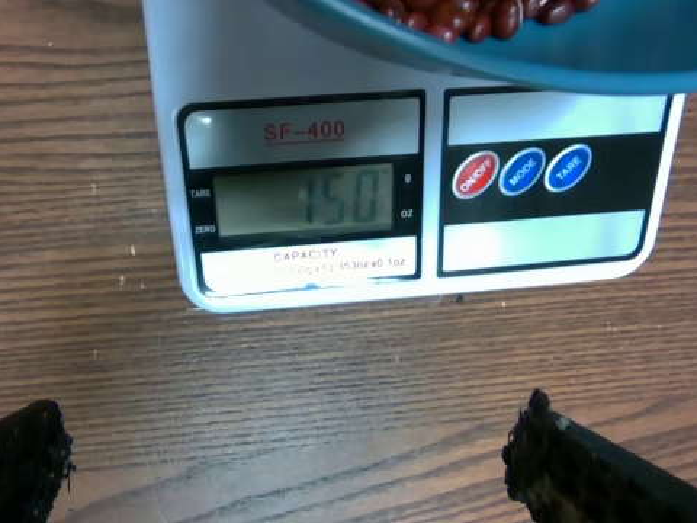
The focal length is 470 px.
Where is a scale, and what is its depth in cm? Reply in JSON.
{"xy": [376, 180], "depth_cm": 13.7}
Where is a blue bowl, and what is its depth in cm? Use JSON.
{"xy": [686, 64], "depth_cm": 5.8}
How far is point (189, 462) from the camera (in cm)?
17.2
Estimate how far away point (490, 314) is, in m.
0.17
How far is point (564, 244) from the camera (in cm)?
14.9
